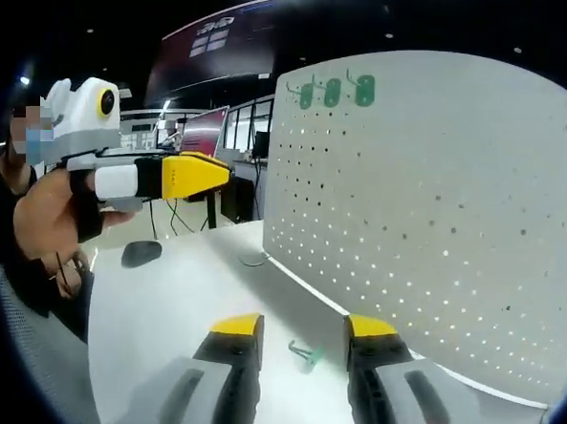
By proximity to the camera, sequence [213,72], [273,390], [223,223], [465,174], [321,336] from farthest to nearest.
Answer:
[223,223]
[213,72]
[321,336]
[273,390]
[465,174]

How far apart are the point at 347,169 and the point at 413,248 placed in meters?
0.125

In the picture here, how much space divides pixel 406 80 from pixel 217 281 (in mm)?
405

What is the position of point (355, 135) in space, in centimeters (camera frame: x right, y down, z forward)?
(8.6, -9.5, 22.4)

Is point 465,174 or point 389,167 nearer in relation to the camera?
point 465,174

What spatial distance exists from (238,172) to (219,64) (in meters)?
2.420

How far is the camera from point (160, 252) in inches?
14.73

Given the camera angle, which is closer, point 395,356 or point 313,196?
point 395,356

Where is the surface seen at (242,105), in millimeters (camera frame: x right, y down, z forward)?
(-1206, -3004, 5068)

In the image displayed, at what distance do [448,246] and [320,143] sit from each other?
20.9cm

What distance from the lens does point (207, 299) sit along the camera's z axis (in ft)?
0.925

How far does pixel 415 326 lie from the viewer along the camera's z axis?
178 millimetres

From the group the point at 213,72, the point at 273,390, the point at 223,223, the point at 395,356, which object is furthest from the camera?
the point at 223,223

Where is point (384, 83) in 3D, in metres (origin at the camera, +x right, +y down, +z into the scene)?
(0.112, -0.152, 0.178)

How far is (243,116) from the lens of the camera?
4.986 meters

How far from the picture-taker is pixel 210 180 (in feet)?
0.436

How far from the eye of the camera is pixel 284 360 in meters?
0.191

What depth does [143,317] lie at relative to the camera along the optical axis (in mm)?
214

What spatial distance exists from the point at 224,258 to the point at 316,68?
39.1 centimetres

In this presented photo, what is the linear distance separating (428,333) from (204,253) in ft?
1.414

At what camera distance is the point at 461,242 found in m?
0.138

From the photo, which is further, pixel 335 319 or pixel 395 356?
pixel 335 319

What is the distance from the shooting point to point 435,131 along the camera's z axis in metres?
0.147
